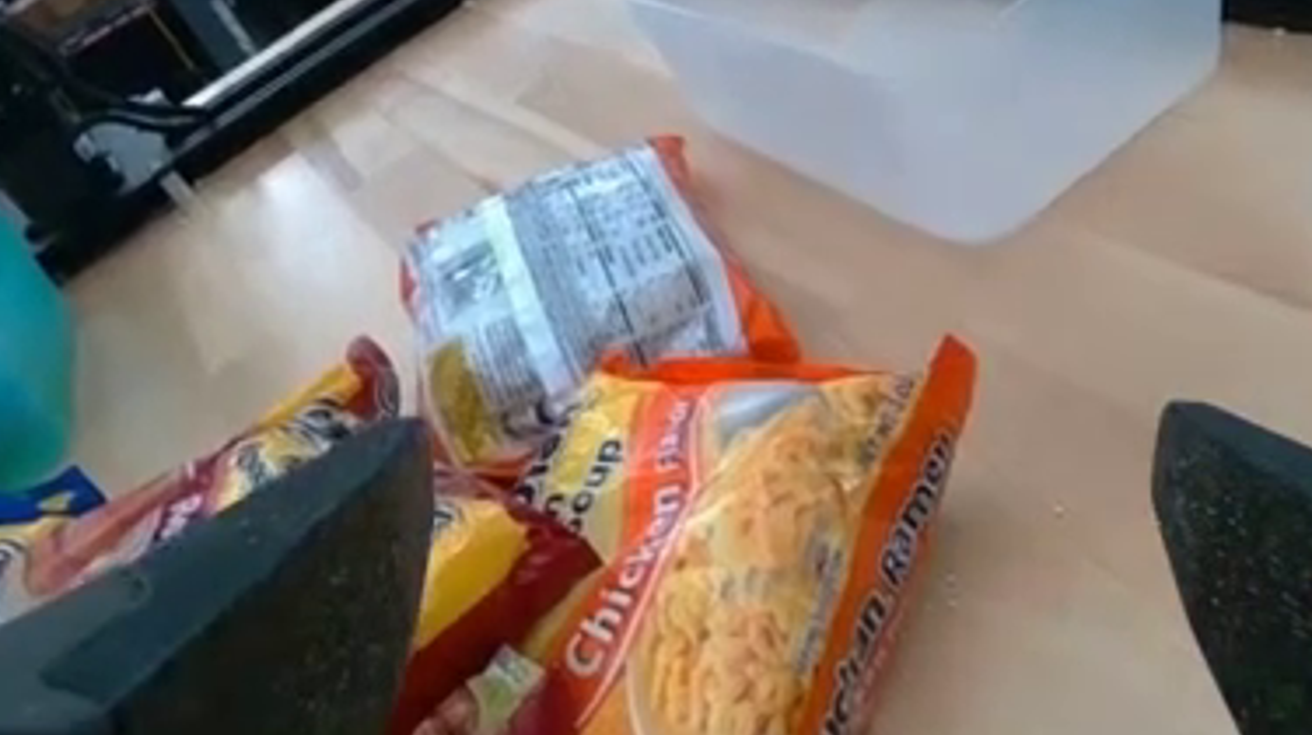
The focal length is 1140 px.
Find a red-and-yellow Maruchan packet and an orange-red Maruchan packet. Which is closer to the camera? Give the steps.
Red-and-yellow Maruchan packet: pixel (565, 274), depth ≈ 34.0 cm
Orange-red Maruchan packet: pixel (743, 477), depth ≈ 23.5 cm
Depths: 23.5 < 34.0
Answer: orange-red Maruchan packet
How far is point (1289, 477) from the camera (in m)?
0.09
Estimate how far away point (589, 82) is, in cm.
55.0
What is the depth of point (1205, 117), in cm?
33.2
